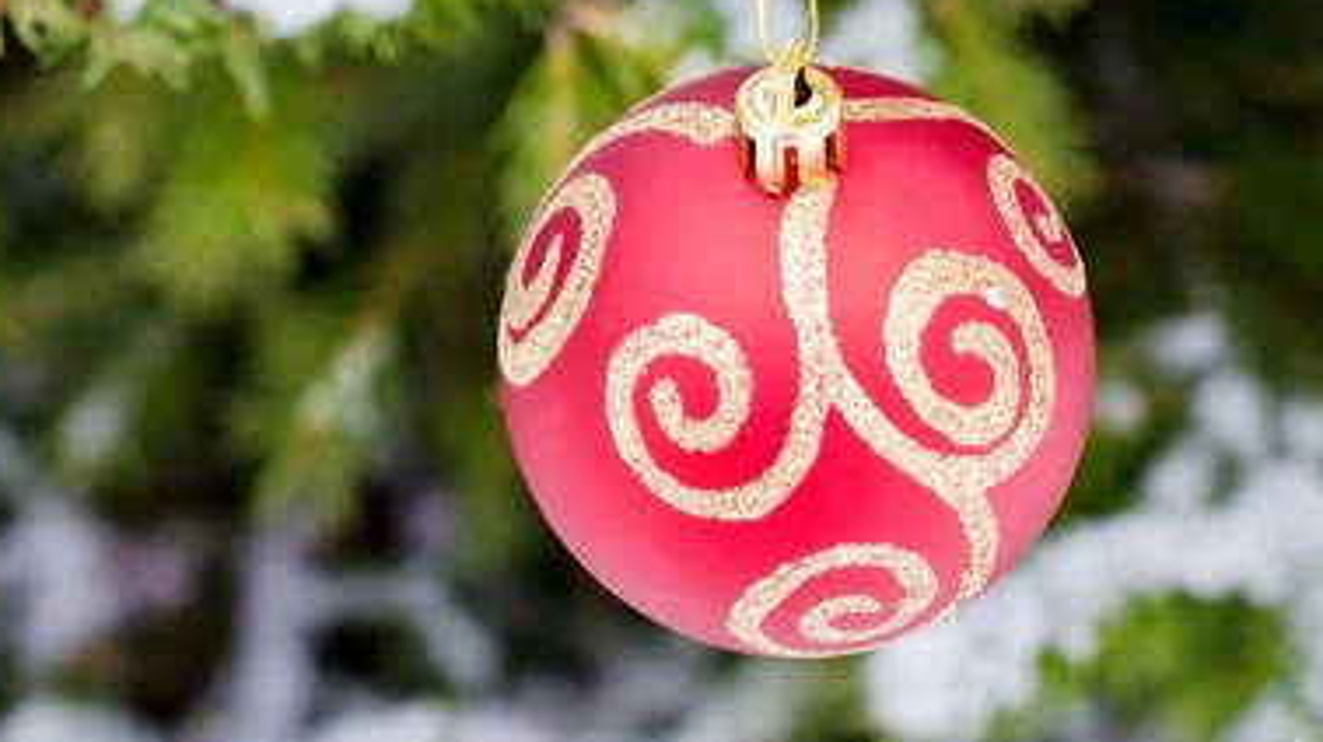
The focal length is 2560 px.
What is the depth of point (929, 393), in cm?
25.5
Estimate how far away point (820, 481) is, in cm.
25.6
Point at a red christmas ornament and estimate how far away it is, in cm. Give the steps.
Position in the image: (796, 358)
Edge pixels: (502, 337), (1090, 379)
Span in the image = sqrt((1090 - 502)^2 + (379 - 337)^2) = 589 px
Actual span: about 6.0 cm
Distance = focal length * actual span / span in the image = 2560 * 6.0 / 589 = 26.1 cm
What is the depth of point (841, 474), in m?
0.255
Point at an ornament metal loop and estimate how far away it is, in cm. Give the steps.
Position in the image: (789, 124)
Edge pixels: (782, 194), (792, 43)
Span in the image = sqrt((792 - 782)^2 + (194 - 43)^2) = 151 px
Actual span: about 1.5 cm
Distance = focal length * actual span / span in the image = 2560 * 1.5 / 151 = 25.4 cm
